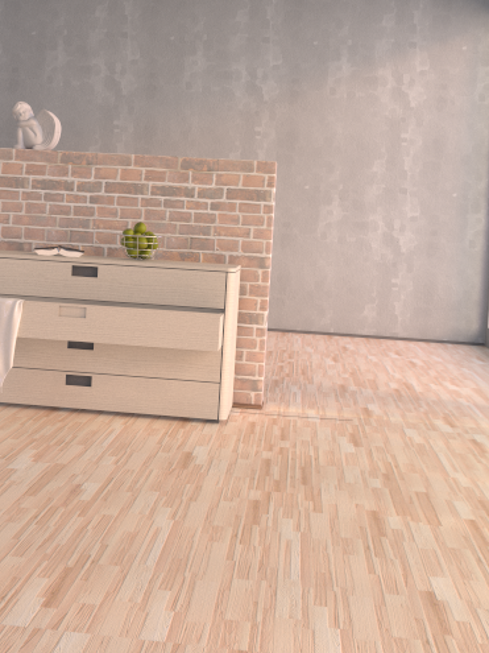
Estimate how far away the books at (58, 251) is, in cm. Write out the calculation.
Edges: (33, 249), (84, 252)
Actual size ≈ 21.1 cm
Size in the image = √((84 - 33)² + (252 - 249)²) = 51 px
Focal length ≈ 1170 px
Distance from the camera = focal length × actual size / size in the image = 1170 × 21.1 / 51 = 484.1 cm
